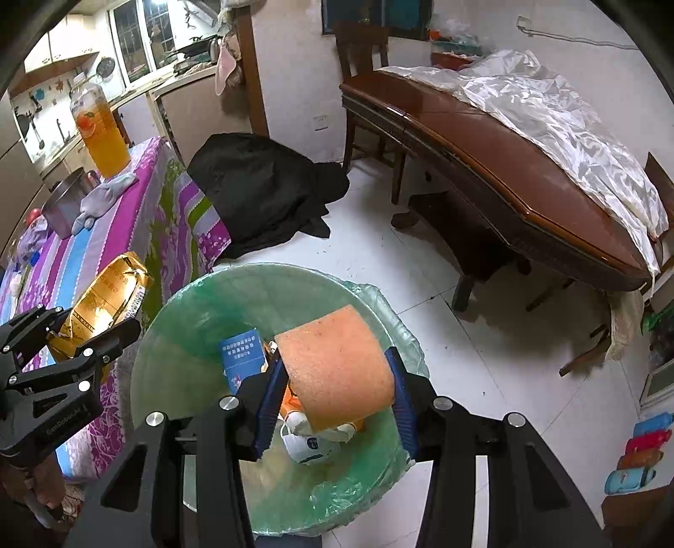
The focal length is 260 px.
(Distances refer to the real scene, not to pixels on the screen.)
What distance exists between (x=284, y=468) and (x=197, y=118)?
1.74m

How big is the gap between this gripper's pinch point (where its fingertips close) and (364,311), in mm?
96

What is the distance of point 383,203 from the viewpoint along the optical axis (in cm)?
136.4

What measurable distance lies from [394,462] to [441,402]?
0.12 m

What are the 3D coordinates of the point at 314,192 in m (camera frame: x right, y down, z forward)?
(-0.119, -0.509, 1.314)

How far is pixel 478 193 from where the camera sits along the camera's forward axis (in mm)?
336

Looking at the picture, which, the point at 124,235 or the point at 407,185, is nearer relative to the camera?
the point at 124,235

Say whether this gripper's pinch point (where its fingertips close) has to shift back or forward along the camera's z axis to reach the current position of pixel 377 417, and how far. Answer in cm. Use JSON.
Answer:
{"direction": "forward", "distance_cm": 7.2}

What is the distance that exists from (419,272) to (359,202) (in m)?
0.54

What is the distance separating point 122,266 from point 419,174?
5.525ft

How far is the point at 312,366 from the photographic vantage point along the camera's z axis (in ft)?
0.33

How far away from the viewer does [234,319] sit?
0.29 meters

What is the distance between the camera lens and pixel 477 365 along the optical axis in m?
0.87

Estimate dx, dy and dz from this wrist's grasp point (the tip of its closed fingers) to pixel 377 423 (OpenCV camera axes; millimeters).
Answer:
(34, 78, 68)

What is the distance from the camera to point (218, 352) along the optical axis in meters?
0.29

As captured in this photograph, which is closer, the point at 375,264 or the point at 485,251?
the point at 485,251

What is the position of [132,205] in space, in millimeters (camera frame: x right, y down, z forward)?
(-352, -142, 326)

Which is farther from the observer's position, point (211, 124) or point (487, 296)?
point (211, 124)

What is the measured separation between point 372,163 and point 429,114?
127.1cm

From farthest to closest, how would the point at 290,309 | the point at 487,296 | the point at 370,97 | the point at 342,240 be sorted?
the point at 342,240 → the point at 487,296 → the point at 370,97 → the point at 290,309

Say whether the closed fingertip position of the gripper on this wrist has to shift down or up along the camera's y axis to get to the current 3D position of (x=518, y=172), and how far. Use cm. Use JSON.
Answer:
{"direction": "up", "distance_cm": 22.2}

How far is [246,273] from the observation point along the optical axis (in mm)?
240

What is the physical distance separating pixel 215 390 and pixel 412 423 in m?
0.29

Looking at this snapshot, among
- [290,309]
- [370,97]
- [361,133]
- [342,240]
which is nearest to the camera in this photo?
[290,309]

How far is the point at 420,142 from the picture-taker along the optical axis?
1.343 ft

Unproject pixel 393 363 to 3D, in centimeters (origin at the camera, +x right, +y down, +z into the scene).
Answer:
(2.3, 3.1, 10.0)

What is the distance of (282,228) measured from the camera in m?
1.23
